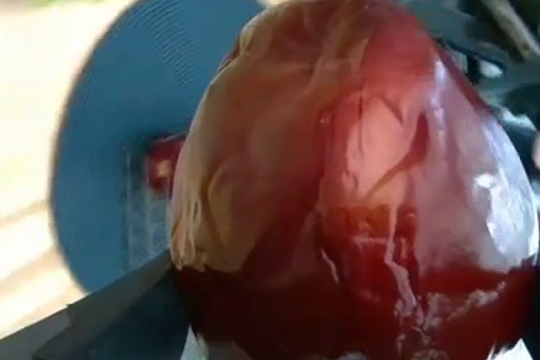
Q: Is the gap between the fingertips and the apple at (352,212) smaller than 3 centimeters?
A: no
